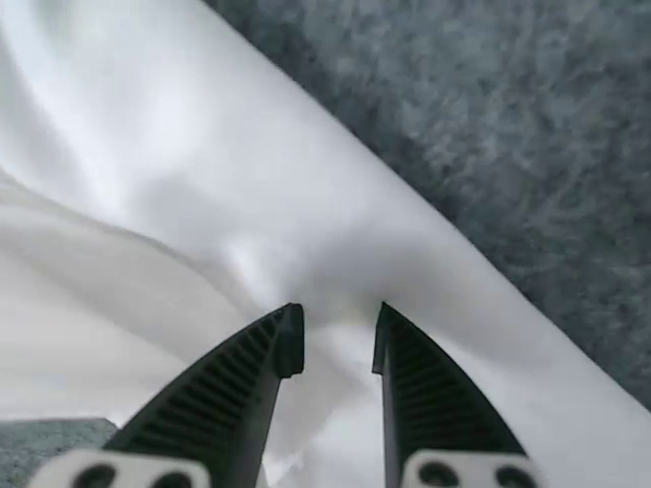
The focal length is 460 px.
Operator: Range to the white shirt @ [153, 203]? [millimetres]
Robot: 105 millimetres
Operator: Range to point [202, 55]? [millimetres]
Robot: 88 millimetres
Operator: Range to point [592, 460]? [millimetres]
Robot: 144 millimetres
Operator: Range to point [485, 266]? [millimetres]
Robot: 110 millimetres
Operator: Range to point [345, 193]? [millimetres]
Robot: 101 millimetres
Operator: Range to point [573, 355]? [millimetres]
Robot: 123 millimetres
